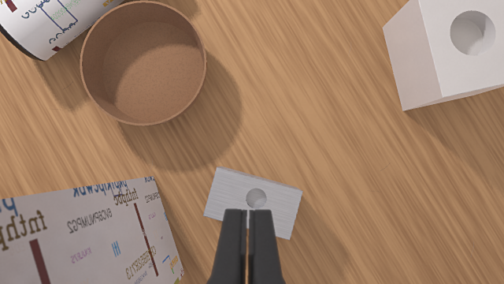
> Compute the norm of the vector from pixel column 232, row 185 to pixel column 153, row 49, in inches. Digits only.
5.6
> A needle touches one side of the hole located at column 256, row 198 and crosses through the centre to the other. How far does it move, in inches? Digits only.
0.6
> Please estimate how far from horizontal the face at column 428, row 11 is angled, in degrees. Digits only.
0
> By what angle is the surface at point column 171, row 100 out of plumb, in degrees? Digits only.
90
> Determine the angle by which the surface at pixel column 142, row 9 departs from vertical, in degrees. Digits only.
7
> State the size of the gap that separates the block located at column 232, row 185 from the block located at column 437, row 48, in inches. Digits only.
4.6
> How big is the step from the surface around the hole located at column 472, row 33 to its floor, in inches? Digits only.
0.6
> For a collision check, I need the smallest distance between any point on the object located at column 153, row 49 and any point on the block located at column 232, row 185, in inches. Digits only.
2.0
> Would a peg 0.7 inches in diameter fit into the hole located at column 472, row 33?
Yes
